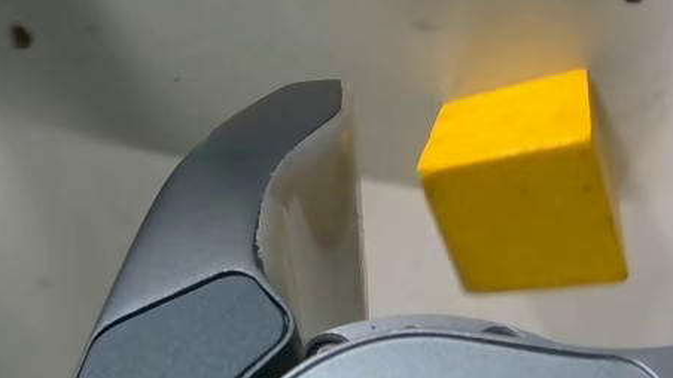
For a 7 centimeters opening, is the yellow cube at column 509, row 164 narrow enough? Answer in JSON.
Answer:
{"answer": true}
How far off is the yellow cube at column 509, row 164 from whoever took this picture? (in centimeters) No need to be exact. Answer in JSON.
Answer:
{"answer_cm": 13}
